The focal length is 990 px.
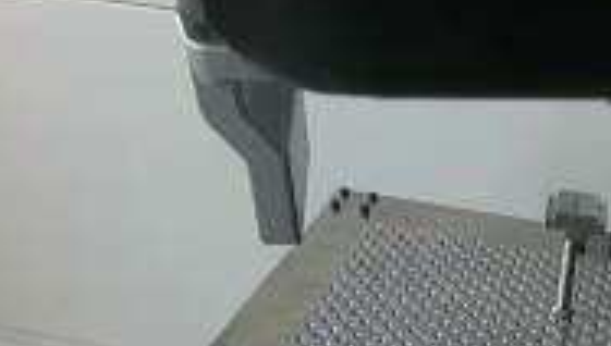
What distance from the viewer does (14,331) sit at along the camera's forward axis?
76.06 inches

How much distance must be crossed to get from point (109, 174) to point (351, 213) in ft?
2.713

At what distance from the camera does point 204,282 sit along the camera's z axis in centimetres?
173.0

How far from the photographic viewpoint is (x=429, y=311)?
0.809m

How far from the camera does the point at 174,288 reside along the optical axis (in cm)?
175.7

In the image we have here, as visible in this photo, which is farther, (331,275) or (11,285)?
(11,285)

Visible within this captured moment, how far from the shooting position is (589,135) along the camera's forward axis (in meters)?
1.374

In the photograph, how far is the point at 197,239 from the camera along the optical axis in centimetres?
169.7

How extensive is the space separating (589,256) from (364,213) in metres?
0.219

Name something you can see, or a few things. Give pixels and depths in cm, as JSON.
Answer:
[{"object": "clip-topped post", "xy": [563, 269], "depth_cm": 79.1}]

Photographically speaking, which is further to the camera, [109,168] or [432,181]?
[109,168]

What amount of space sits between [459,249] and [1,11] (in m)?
1.023

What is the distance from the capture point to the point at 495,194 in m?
1.468

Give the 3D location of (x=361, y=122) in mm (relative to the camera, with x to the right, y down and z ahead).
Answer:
(84, -77, 1496)

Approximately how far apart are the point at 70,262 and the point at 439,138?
2.422 ft

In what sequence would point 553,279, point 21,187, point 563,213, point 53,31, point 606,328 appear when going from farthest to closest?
point 21,187 → point 53,31 → point 553,279 → point 606,328 → point 563,213

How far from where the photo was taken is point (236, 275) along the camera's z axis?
1.699m

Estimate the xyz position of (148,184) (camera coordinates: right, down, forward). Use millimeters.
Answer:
(-258, 19, 1683)
